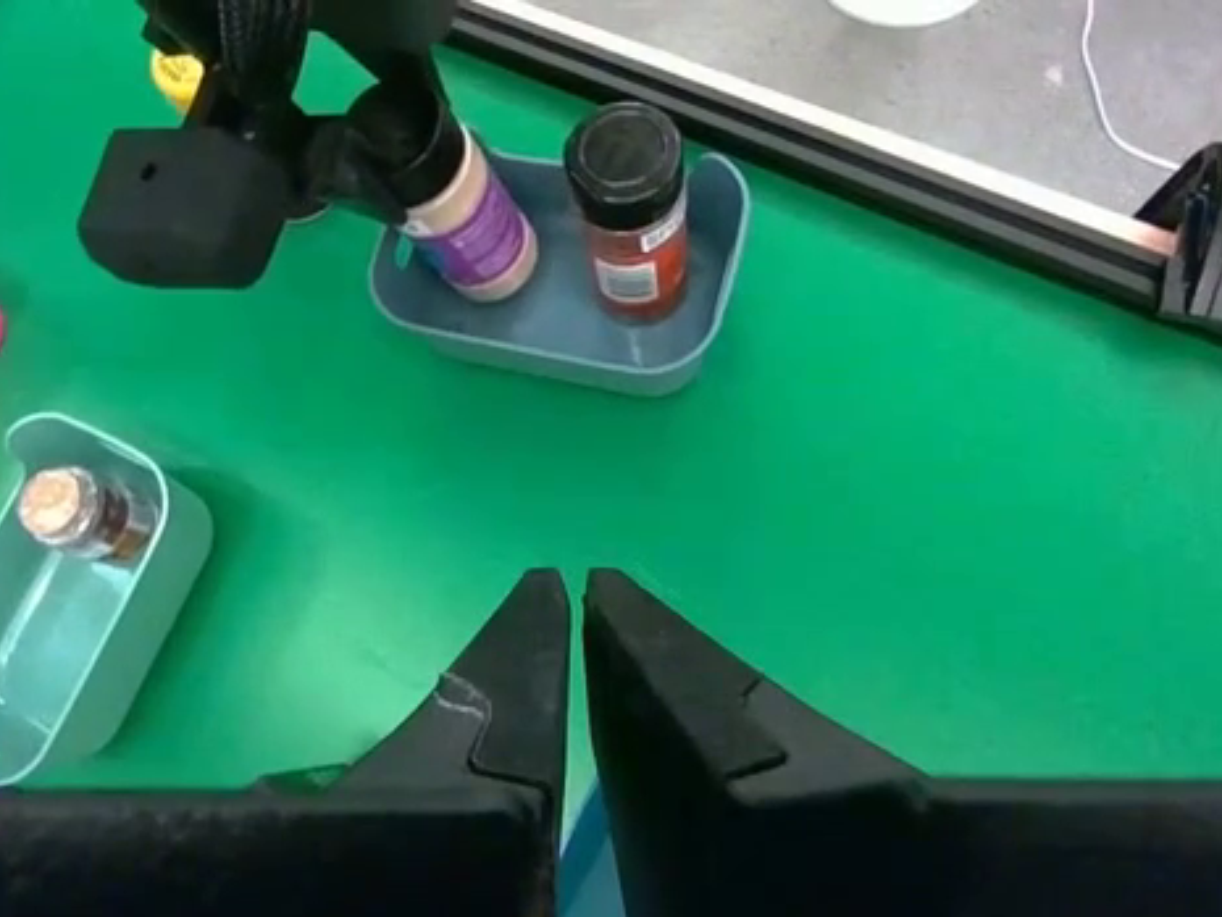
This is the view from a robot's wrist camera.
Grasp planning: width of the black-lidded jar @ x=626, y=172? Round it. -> 4 cm wide.
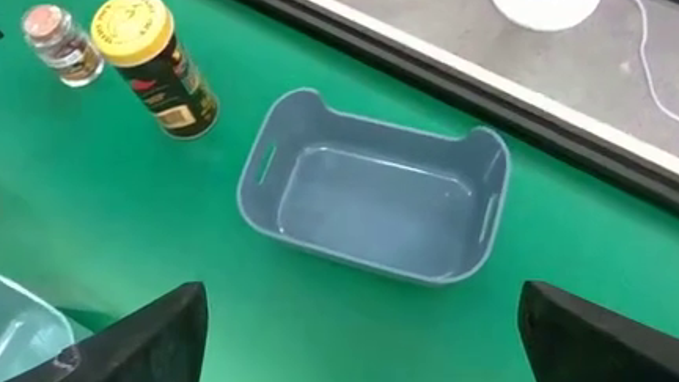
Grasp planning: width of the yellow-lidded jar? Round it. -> 4 cm wide.
